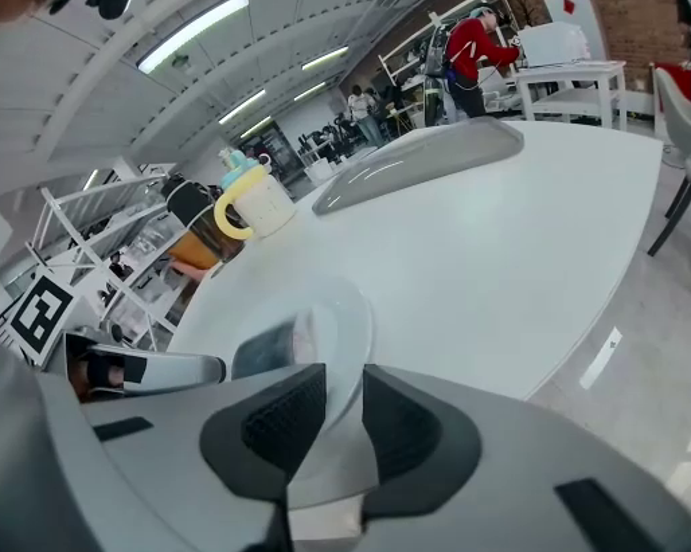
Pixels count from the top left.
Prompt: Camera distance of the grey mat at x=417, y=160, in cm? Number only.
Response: 30.6

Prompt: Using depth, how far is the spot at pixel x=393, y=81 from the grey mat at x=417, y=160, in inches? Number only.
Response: 212.8

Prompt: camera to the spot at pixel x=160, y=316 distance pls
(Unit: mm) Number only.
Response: 1248

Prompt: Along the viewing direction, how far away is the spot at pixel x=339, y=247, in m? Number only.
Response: 0.243

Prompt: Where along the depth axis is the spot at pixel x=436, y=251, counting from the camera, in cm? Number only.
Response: 15.8

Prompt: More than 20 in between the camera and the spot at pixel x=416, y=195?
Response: No.

